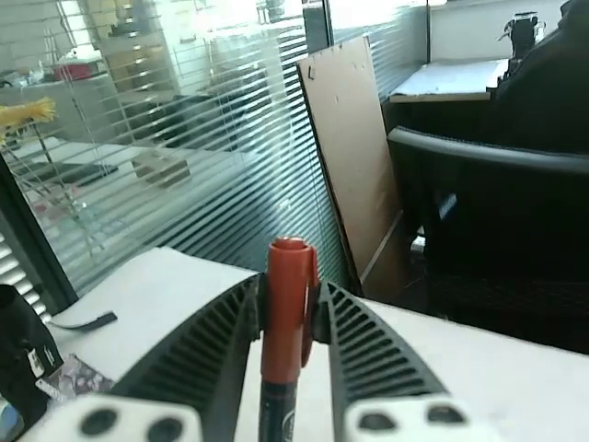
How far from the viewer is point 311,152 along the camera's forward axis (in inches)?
51.15

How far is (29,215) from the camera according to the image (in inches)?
23.72

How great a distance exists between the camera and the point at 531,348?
18.83 inches

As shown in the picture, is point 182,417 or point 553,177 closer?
point 182,417

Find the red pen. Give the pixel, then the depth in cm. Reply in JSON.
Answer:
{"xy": [284, 313], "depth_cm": 12.8}

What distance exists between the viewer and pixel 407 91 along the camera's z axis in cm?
153.1

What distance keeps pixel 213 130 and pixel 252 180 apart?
185 millimetres

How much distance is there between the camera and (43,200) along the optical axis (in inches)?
26.77

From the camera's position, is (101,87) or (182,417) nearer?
(182,417)

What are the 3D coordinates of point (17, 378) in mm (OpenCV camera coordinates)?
(-314, 173, 455)

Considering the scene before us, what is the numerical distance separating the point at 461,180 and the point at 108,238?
639 mm

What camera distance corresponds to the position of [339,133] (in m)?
1.14

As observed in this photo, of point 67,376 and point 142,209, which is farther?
point 142,209

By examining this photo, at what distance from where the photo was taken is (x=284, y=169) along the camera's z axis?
1202 millimetres

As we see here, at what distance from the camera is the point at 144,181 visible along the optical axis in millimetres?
839

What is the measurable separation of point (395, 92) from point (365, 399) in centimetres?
159.4

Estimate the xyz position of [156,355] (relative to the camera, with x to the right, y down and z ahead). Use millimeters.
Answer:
(-33, 30, 93)

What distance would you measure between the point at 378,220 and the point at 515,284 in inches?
26.92
